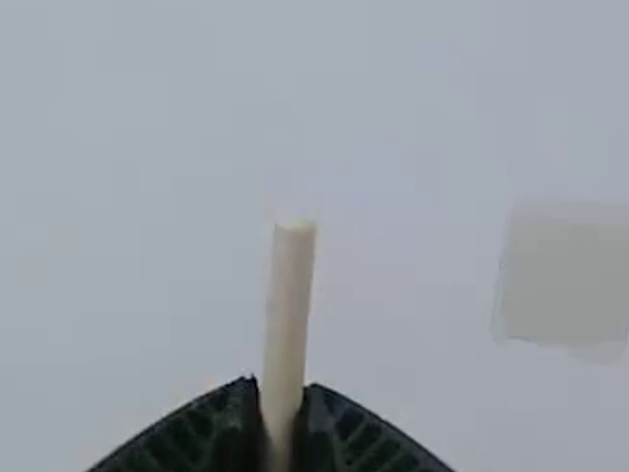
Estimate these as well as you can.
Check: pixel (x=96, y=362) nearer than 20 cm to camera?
nope
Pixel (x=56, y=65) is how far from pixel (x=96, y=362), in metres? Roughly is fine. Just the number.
0.13
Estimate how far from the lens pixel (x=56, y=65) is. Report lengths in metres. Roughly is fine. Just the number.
0.37
